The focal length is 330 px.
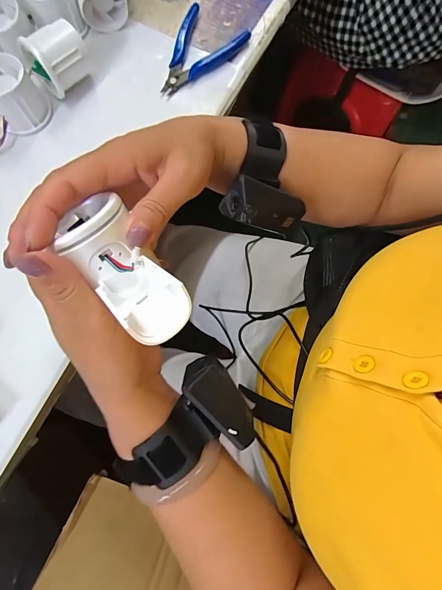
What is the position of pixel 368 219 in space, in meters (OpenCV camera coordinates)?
(0.146, -0.074, 0.331)

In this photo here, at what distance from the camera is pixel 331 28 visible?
0.628 metres

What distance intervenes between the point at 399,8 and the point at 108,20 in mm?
515

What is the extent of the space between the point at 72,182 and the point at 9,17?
12.53 inches

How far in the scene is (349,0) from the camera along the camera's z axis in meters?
0.590

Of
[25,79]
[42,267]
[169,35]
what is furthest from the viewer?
[169,35]

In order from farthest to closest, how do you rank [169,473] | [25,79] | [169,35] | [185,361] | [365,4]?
[365,4] → [185,361] → [169,35] → [25,79] → [169,473]

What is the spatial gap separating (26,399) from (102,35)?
1.349ft

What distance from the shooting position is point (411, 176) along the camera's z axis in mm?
291

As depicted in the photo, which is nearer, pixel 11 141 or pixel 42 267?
pixel 42 267

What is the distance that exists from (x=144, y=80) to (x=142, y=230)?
0.268 metres

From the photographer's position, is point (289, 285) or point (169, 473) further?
point (289, 285)

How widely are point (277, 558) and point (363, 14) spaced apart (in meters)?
0.806

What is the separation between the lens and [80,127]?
369mm

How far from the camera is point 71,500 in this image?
0.692 m

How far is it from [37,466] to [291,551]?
2.191 ft

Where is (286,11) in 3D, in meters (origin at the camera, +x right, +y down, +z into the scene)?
(0.081, -0.351, 0.412)

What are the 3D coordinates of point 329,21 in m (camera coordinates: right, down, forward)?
(0.203, -0.512, 0.623)

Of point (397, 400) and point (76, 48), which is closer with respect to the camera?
point (397, 400)

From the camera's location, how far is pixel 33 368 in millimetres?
316

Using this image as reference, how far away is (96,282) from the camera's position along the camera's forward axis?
0.641ft

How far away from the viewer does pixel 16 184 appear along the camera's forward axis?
34.9 centimetres

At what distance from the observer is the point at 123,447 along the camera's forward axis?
22.5cm
